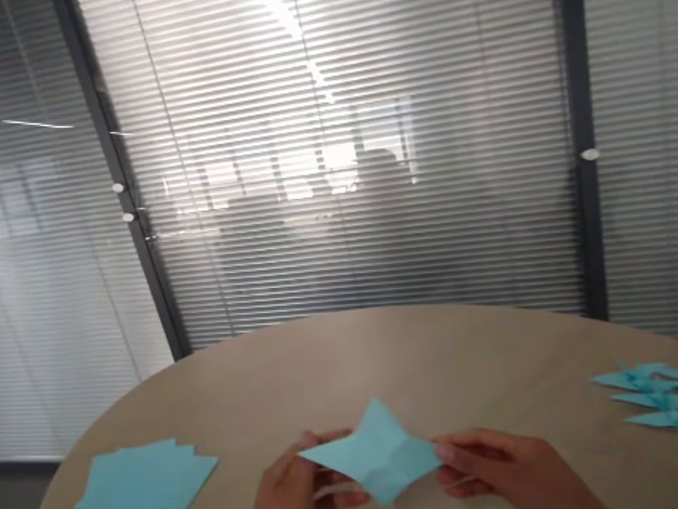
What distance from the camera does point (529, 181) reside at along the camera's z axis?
3.912 feet

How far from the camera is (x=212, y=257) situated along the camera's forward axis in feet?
4.399

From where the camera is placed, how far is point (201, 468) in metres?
0.525

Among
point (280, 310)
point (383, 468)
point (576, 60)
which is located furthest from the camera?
point (280, 310)

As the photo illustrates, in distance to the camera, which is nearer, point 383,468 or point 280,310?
point 383,468

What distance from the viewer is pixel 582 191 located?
1172 mm

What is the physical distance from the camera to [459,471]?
39.4cm

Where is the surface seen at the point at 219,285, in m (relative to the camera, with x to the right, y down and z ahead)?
(-0.354, 0.120, 1.352)

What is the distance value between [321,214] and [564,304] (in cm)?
67.3

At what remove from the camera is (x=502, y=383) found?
0.684m

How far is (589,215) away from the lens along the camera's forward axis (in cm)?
117.6

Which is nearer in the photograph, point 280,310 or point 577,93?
point 577,93

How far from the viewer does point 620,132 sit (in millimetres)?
1140

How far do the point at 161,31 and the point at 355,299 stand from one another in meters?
1.030

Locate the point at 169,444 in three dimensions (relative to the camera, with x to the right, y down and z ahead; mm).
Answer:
(-214, 316, 578)

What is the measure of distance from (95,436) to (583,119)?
1.222m

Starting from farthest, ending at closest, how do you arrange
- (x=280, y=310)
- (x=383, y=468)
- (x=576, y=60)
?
(x=280, y=310)
(x=576, y=60)
(x=383, y=468)

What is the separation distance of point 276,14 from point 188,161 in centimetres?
49.9

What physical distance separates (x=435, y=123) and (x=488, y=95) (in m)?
0.138

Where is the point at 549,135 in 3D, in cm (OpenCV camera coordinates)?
(47.0, -36.3, 115.5)

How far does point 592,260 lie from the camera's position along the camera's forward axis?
3.970 feet

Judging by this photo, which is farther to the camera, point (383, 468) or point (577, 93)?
point (577, 93)

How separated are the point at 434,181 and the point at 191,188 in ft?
2.073
